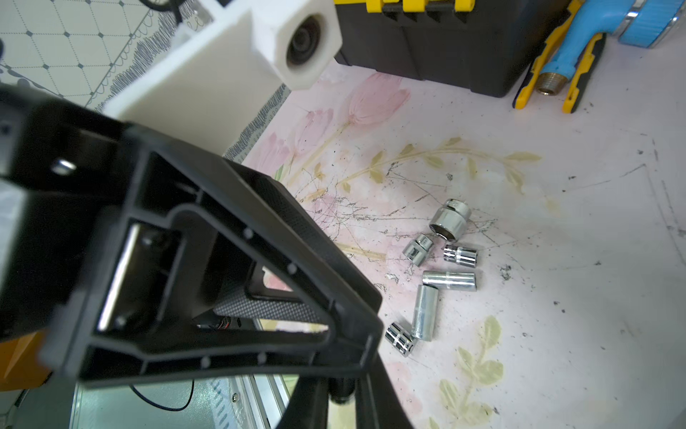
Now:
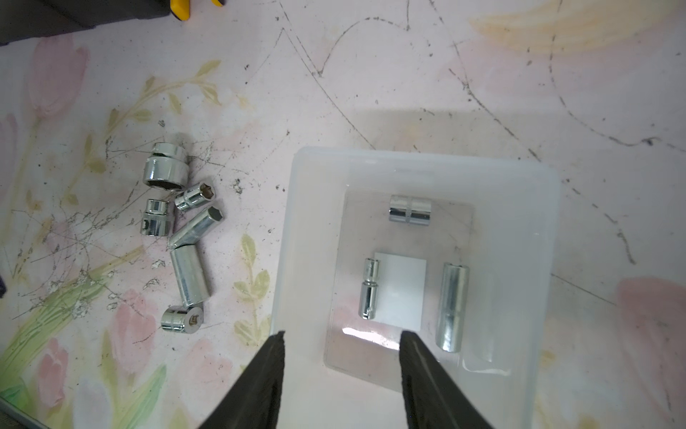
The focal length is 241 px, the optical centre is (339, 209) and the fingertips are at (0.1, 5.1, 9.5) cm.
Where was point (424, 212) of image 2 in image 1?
out of view
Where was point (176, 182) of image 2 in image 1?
[455, 236]
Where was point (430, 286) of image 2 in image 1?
out of view
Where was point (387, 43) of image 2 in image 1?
out of view
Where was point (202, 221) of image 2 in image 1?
[463, 280]
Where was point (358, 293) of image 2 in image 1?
out of view
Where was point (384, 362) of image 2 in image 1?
out of view
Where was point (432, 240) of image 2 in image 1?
out of view
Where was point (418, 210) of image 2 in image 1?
out of view
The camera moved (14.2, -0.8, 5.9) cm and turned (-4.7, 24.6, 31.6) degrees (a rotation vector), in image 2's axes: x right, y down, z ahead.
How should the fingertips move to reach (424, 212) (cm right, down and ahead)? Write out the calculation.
Match in image 1: out of view, so can't triangulate
Estimated depth ≈ 15.1 cm
Right of the camera = (x − centre x) × depth ÷ focal length = (424 − 339) × 15.1 ÷ 241 = 5.3 cm
Down from the camera = (y − centre y) × depth ÷ focal length = (212 − 209) × 15.1 ÷ 241 = 0.2 cm
Offset = (right, down, depth) − fingertips = (5.3, 0.2, 15.1) − (0.1, 5.1, 9.5) = (5.2, -4.9, 5.6) cm
If I closed now, would that point be between the fingertips? no
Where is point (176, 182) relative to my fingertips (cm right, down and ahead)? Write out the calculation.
Match in image 1: (455, 236)
Lens distortion: small
With the camera's turn undone = (455, 236) rotated by (4.7, -24.6, -31.6) degrees = (341, 183)
Disparity in x = 341 − 176 = 165 px
Pixels from centre = 341 − 339 = 2 px
Depth = (focal length × move right − pixels from centre × move ahead) ÷ disparity = (241 × 14.2 − 2 × 5.9) ÷ 165 = (3422.2 − 11.8) ÷ 165 = 3410.4 ÷ 165 = 20.7 cm
Right of the camera ≈ -14.1 cm
Down from the camera ≈ -2.1 cm
Offset = (right, down, depth) − fingertips = (-14.1, -2.1, 20.7) − (0.1, 5.1, 9.5) = (-14.2, -7.2, 11.2) cm
If I closed now, would that point be between the fingertips? no
